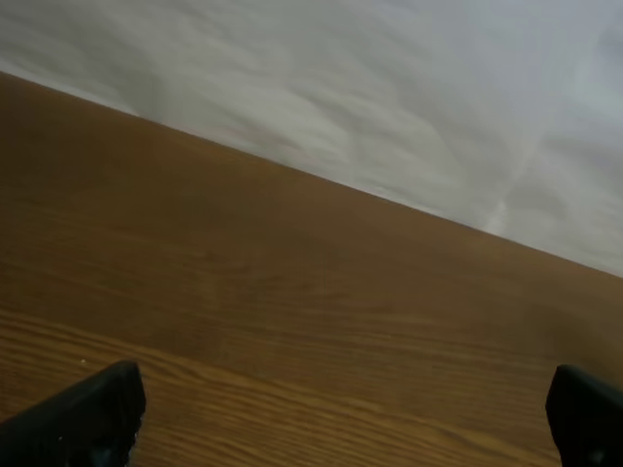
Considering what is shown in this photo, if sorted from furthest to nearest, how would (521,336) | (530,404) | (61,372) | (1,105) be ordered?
(1,105)
(521,336)
(530,404)
(61,372)

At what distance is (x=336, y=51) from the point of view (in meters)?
0.56

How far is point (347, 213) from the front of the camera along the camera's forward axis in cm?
57.7

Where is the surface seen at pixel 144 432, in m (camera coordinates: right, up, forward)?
(-0.098, -0.117, 0.253)

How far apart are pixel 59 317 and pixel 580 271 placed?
27.73 inches

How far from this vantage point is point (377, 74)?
0.57 m

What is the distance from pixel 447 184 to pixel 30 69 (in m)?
0.63

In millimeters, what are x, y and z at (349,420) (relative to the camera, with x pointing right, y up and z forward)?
(28, -133, 297)

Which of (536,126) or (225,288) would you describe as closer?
(225,288)

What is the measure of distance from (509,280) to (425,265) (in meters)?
0.13

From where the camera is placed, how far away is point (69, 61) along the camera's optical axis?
0.61m

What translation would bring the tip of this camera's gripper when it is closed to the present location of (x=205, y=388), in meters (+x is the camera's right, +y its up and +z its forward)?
(-0.078, -0.069, 0.192)

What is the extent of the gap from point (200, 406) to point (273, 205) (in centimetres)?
29.8

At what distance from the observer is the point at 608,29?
1.670 feet

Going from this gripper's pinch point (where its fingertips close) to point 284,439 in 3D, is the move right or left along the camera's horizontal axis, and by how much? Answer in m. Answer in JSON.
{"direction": "left", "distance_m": 0.024}

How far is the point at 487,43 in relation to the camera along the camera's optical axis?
21.03 inches

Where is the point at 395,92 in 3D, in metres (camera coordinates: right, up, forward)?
(0.118, 0.197, 0.581)

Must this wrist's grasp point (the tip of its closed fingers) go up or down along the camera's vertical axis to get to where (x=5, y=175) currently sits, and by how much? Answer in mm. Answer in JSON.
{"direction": "up", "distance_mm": 92}

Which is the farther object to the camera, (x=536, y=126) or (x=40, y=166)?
(x=536, y=126)

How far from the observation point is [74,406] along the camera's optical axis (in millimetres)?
80

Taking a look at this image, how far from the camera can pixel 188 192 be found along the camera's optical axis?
0.50 metres

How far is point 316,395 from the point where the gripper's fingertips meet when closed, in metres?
0.23

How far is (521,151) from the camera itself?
1.964 ft

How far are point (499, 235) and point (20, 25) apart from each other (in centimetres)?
76.4

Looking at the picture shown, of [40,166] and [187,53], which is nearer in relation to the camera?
[40,166]

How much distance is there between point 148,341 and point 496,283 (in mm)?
422

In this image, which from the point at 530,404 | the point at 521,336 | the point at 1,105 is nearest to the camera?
the point at 530,404
